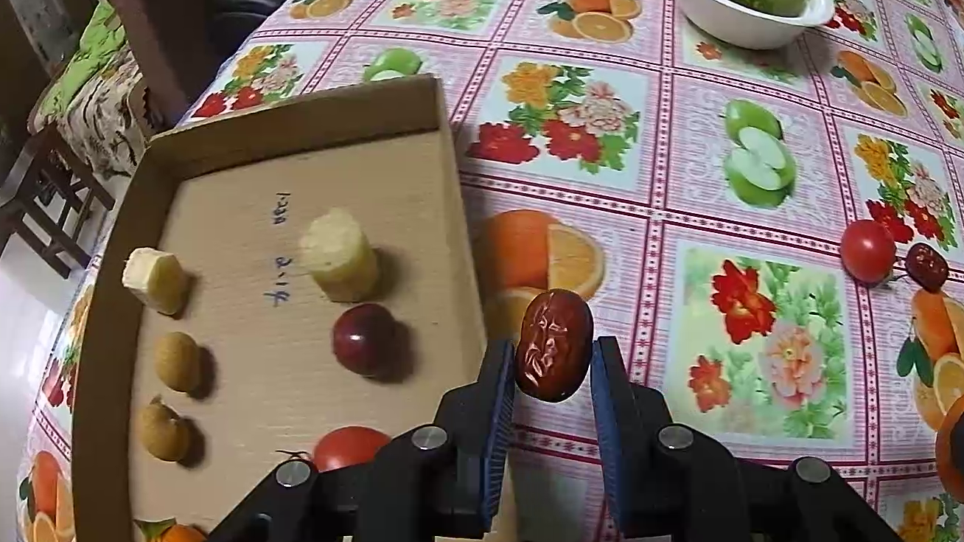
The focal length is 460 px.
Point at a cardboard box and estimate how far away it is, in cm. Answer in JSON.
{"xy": [227, 194], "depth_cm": 22.5}
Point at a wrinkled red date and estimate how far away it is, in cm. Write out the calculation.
Location: (555, 347)
Edges: (543, 401), (566, 290)
Span in pixels = sqrt((566 - 543)^2 + (401 - 290)^2) = 113 px
Physical span ≈ 3.1 cm
Depth = focal length * physical span / span in pixels = 460 * 3.1 / 113 = 12.6 cm
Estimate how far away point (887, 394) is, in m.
0.171
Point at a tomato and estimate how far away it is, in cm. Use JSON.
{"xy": [866, 247], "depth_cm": 19.3}
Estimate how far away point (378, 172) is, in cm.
23.7
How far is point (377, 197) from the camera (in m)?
0.227
